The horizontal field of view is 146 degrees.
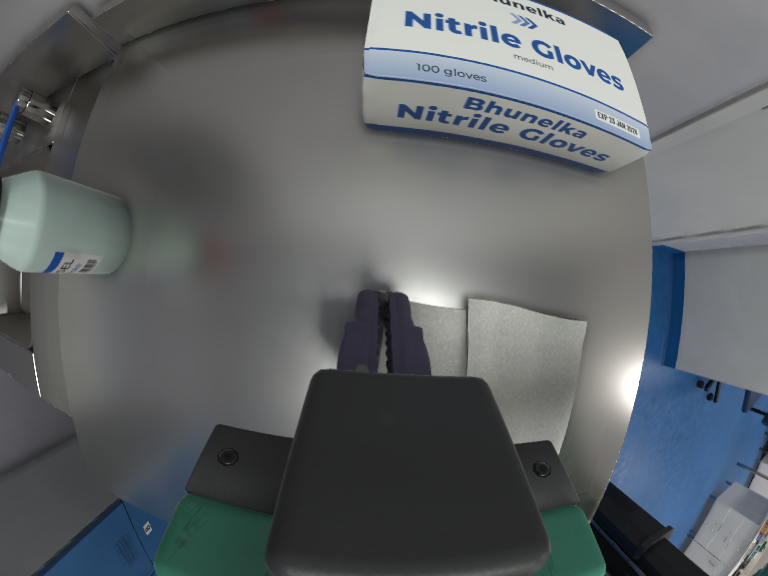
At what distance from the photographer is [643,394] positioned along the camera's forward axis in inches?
45.92

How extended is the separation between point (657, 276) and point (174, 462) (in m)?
1.941

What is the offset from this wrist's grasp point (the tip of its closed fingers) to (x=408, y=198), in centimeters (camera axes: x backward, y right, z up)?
(-3.3, 1.8, 7.1)

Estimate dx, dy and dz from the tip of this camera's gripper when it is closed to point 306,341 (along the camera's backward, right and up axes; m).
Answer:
(-0.032, -0.052, -0.028)

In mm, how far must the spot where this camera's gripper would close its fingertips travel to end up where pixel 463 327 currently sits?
66

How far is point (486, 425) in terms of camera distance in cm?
3.9

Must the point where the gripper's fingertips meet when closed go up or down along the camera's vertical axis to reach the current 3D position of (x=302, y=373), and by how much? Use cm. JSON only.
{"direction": "down", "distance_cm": 5.1}

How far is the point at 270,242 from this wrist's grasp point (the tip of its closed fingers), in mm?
93

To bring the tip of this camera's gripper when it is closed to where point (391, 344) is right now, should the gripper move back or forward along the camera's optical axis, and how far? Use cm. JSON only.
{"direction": "back", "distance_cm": 5.2}

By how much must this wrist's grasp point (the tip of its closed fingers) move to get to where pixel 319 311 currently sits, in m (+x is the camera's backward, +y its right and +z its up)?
(-0.032, -0.043, -0.007)

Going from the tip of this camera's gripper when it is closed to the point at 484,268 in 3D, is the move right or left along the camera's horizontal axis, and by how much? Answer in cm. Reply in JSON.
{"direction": "right", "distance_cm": 7.2}

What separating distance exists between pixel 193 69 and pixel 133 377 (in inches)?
11.43

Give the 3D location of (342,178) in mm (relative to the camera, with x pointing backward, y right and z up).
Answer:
(-200, -29, 76)

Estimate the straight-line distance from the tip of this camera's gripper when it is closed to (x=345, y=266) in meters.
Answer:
0.047

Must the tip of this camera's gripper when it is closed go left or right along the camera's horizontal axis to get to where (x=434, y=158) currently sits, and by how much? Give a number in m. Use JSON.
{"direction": "right", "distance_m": 0.037}

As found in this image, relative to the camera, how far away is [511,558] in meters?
0.020

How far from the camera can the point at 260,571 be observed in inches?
1.14

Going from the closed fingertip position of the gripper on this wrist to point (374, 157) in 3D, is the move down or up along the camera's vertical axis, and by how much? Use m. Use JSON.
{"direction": "up", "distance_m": 0.102}

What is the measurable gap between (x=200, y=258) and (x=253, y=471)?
0.195 m

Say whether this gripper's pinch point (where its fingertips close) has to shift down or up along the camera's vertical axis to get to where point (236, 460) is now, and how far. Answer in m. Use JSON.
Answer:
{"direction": "down", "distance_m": 0.026}
